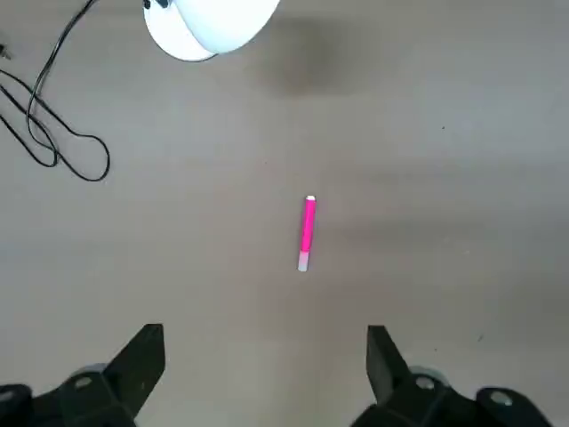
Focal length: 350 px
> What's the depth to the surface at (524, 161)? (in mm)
~581 millimeters
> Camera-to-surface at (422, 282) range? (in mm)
~623 millimeters
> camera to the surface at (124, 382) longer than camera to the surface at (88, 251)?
nope
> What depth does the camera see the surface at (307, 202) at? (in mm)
~589 millimeters
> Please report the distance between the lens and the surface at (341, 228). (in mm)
~604 millimeters
